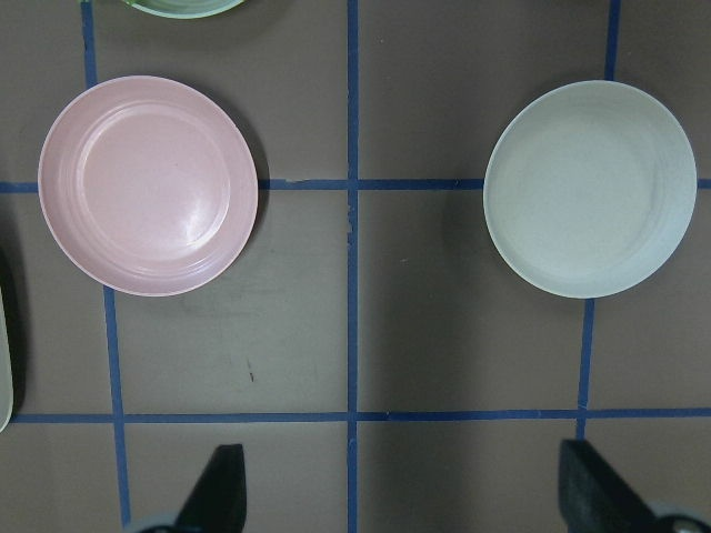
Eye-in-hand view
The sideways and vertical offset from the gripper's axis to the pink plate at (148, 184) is 22 centimetres left and 10 centimetres up.
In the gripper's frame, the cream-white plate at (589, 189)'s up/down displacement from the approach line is 10 centimetres up.
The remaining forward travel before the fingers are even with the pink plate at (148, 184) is 34 centimetres.
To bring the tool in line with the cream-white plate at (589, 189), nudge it right.
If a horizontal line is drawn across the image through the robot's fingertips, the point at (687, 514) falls below it.
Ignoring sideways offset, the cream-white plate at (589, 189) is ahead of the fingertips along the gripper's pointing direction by 35 centimetres.
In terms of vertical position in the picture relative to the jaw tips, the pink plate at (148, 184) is further up.
